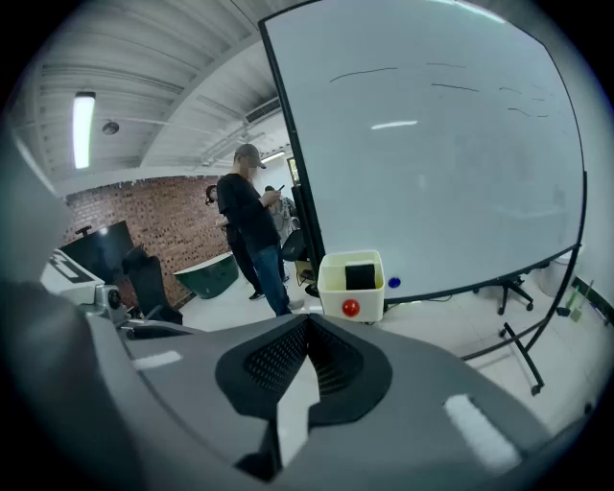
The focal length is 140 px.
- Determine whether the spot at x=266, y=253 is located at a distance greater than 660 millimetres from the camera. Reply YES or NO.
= YES
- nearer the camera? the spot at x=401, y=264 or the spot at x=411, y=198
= spot at x=411, y=198
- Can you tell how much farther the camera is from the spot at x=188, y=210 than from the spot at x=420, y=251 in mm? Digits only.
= 2273
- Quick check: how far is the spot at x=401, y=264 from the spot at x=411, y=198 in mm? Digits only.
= 141
